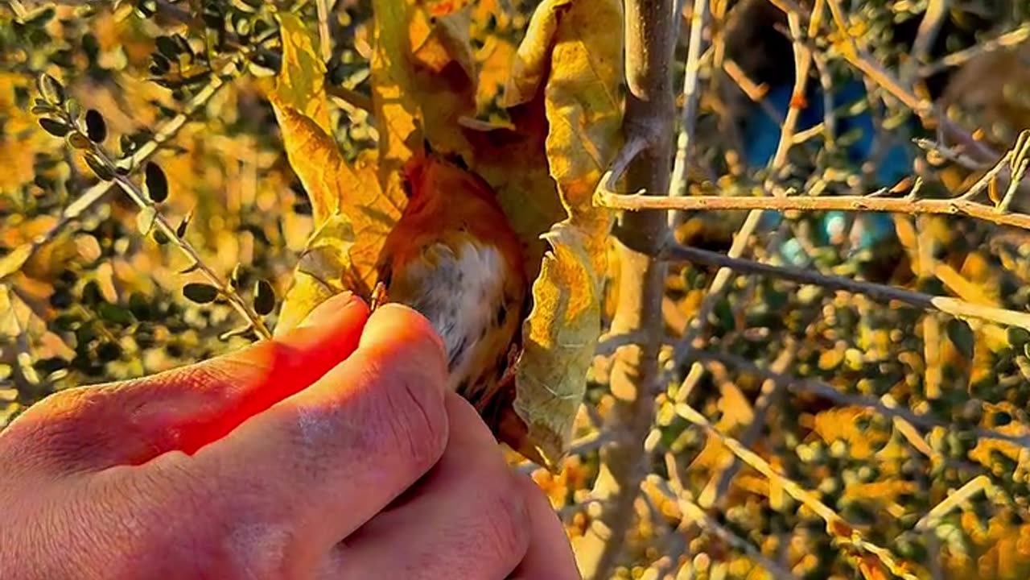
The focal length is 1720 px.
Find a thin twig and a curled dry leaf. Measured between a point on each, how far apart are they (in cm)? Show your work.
Thin twig: at (188, 250), depth ≈ 34.1 cm
Curled dry leaf: at (324, 184), depth ≈ 35.2 cm
Offset across the image ≈ 2.9 cm
Depth offset = 35.2 - 34.1 = 1.1 cm
Distance = √(offset across the image² + depth offset²) = √(2.9² + 1.1²) = 3.1 cm
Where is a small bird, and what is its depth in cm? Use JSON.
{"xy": [459, 275], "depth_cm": 34.6}
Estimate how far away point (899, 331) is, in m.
0.527
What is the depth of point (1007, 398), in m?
0.483
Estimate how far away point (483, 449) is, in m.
0.325
